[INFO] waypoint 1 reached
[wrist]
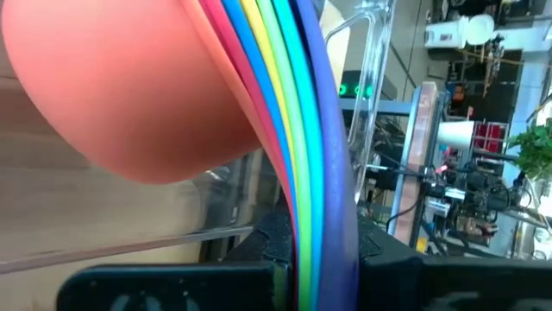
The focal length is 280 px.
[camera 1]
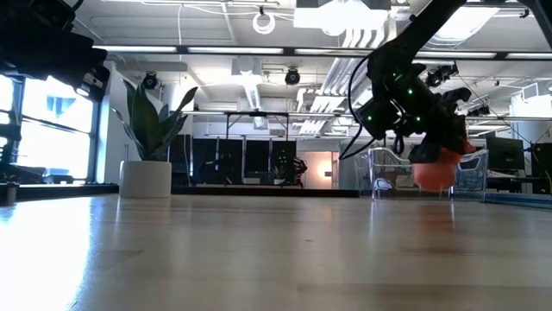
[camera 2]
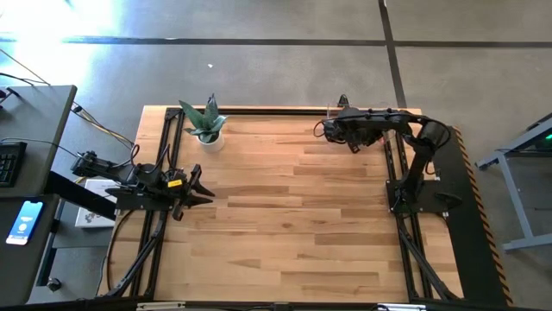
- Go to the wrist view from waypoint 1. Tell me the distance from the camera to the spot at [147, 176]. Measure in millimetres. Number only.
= 89
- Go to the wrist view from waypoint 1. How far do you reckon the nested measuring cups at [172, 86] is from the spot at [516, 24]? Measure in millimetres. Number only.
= 5258
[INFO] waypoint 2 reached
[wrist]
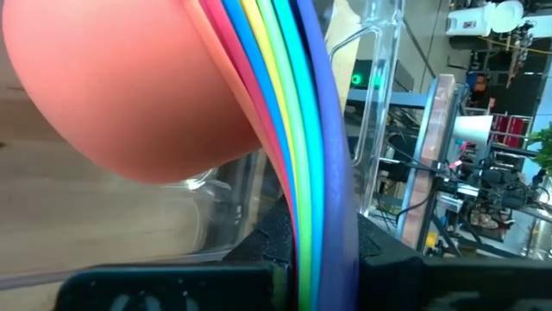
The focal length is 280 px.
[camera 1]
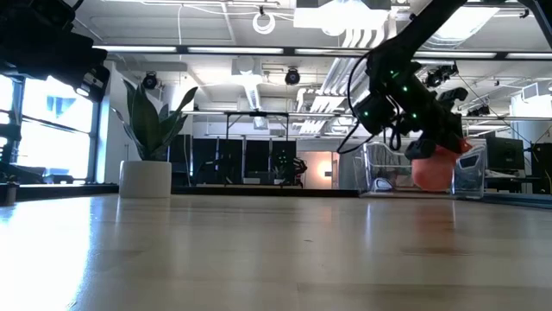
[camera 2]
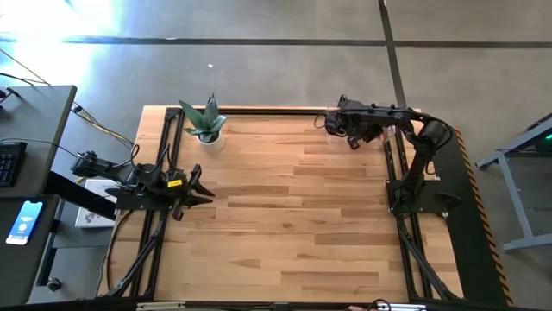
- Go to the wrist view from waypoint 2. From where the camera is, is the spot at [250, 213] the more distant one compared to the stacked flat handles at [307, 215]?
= yes
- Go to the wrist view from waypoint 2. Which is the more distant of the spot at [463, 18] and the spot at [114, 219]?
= spot at [463, 18]
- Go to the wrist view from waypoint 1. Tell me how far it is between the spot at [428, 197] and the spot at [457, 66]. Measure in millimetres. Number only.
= 4199
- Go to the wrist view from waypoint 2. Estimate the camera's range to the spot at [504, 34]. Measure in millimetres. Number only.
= 3631
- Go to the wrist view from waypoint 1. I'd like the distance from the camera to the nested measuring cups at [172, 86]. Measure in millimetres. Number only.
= 66
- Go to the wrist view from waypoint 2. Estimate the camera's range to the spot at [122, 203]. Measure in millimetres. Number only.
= 159
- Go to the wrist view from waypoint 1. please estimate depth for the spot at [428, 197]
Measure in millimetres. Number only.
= 1099
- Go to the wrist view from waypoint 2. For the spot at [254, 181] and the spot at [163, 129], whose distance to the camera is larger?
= spot at [254, 181]
